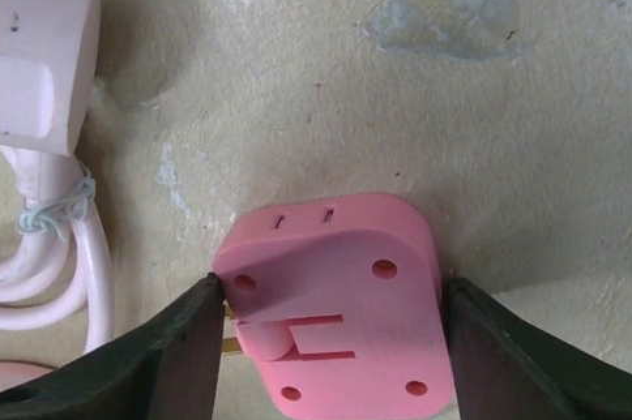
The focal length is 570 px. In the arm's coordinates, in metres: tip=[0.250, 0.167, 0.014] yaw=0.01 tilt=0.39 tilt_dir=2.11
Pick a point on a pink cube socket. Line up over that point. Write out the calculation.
Pink cube socket: pixel (324, 266)
Where the gripper would land: (337, 302)
Offset right in the picture ≈ -0.002 m
Offset up in the picture ≈ 0.017 m
Picture right, in the arm's axes = (cos(yaw), sin(yaw)) = (cos(0.01), sin(0.01)) = (1.000, 0.010)
Picture up, in the arm's axes = (-sin(yaw), cos(yaw)) = (-0.010, 1.000)
Move = offset right × picture right + offset up × picture up = -0.002 × (1.000, 0.010) + 0.017 × (-0.010, 1.000) = (-0.002, 0.017) m
New position = tip + move = (0.250, 0.167) + (-0.002, 0.017) = (0.248, 0.184) m
Length of the move = √((-0.002)² + 0.017²) = 0.017 m
Already lined up (within 0.02 m)? 0.017 < 0.02, so yes
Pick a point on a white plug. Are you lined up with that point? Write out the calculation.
White plug: pixel (31, 63)
Where the gripper would land: (337, 302)
Offset right in the picture ≈ -0.048 m
Offset up in the picture ≈ 0.067 m
Picture right, in the arm's axes = (cos(yaw), sin(yaw)) = (cos(0.01), sin(0.01)) = (1.000, 0.010)
Picture up, in the arm's axes = (-sin(yaw), cos(yaw)) = (-0.010, 1.000)
Move = offset right × picture right + offset up × picture up = -0.048 × (1.000, 0.010) + 0.067 × (-0.010, 1.000) = (-0.049, 0.067) m
New position = tip + move = (0.250, 0.167) + (-0.049, 0.067) = (0.201, 0.234) m
Length of the move = √((-0.049)² + 0.067²) = 0.083 m
Lined up (within 0.02 m)? 0.083 ≥ 0.02, so no
